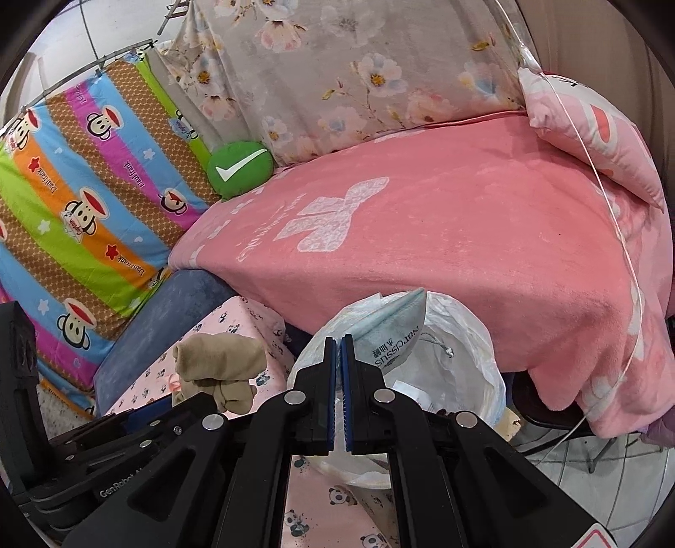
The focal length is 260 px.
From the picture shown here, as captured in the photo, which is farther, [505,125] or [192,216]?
[192,216]

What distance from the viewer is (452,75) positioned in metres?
0.543

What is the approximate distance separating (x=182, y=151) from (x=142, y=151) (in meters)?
0.222

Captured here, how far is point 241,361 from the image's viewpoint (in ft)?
0.461

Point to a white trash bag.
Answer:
(473,363)

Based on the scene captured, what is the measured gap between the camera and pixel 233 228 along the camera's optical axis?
0.828m

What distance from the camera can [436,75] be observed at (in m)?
0.568

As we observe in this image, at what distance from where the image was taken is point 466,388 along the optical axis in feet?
1.011

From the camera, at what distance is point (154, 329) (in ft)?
2.383

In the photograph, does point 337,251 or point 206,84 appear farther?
point 206,84

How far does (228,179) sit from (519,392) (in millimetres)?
1395

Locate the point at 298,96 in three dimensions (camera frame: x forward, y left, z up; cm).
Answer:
(82.7, 15.7, 73.8)

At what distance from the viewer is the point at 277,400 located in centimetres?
7.7

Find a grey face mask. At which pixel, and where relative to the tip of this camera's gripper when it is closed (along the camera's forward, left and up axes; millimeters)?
(392, 333), offset (13, -29, 9)

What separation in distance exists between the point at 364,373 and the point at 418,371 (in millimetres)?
384

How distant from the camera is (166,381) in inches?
18.14

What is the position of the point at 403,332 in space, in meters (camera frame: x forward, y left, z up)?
(0.145, -0.037, -0.028)

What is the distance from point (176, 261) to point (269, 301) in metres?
0.647
